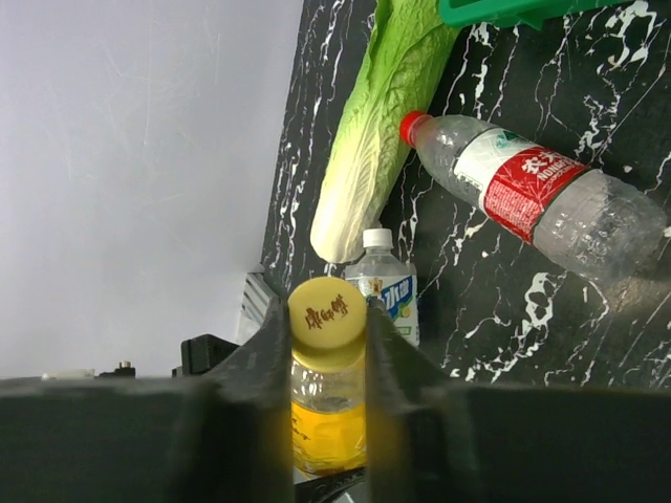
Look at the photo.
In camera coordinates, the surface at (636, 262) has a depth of 24.0 centimetres.
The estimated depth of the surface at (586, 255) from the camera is 23.6 centimetres.
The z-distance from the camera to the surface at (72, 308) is 70.2 centimetres.
